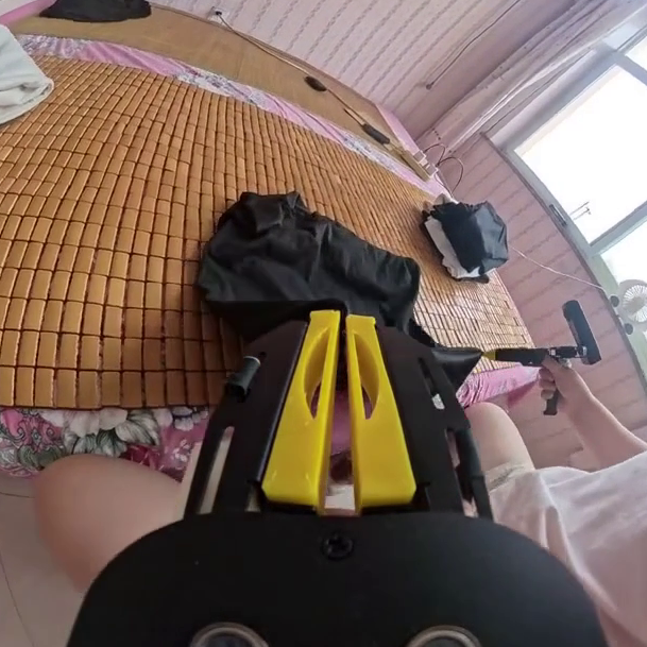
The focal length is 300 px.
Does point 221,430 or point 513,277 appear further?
point 513,277

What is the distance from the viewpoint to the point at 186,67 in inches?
26.47

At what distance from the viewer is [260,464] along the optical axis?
6.7 centimetres

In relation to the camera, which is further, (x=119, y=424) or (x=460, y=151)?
(x=460, y=151)

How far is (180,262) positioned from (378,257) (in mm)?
410

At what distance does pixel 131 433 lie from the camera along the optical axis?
271 millimetres

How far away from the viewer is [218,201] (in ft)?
1.606

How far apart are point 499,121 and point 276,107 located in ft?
5.941

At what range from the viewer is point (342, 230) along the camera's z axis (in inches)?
24.23

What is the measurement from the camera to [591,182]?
1.316 m

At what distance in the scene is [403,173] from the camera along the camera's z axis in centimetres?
117.4

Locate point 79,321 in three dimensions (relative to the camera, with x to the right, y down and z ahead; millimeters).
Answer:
(-276, 0, 275)

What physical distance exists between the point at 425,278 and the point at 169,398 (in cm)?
67.2

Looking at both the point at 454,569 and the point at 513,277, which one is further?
the point at 513,277

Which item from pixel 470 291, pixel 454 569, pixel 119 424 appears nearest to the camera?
pixel 454 569

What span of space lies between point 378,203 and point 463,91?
1868mm

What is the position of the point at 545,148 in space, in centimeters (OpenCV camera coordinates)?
(158.5, -126.3, 155.1)

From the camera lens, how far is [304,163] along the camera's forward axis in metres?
0.728

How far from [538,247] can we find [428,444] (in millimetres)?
1954

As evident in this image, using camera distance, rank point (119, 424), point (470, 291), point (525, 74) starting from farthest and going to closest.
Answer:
point (525, 74), point (470, 291), point (119, 424)

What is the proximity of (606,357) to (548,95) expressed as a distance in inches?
71.26

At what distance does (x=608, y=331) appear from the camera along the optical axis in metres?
1.138

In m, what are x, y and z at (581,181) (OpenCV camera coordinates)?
(1.699, -0.938, 1.374)
